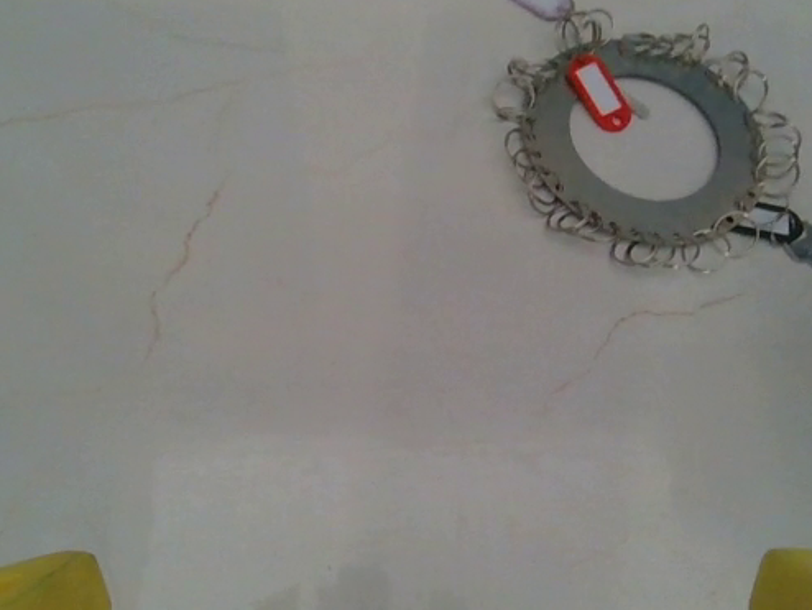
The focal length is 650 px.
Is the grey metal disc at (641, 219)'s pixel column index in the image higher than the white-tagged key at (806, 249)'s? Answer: No.
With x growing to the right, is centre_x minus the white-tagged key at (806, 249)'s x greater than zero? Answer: No.
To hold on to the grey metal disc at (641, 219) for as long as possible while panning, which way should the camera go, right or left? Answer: Right.
